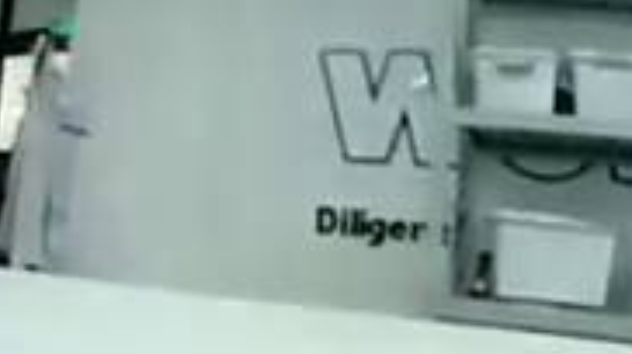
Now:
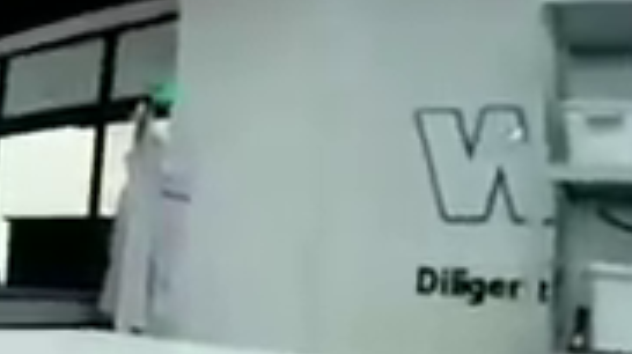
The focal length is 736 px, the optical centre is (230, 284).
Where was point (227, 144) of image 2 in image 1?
[129, 80]
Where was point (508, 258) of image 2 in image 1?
[410, 201]
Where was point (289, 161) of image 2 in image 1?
[191, 97]
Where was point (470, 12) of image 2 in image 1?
out of view
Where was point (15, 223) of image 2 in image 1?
out of view
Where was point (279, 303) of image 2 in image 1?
[177, 241]
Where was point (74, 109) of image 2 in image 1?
out of view
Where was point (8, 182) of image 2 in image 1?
out of view
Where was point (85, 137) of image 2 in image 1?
out of view
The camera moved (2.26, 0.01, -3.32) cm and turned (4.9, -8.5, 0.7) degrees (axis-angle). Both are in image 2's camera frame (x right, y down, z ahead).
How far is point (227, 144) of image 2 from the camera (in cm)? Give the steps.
Match in image 1: (129, 80)
Lens distortion: too large to triangulate
Depth ~ 314.9 cm
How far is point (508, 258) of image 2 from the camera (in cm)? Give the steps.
Match in image 1: (410, 201)
Lens distortion: too large to triangulate
Depth ~ 263.9 cm
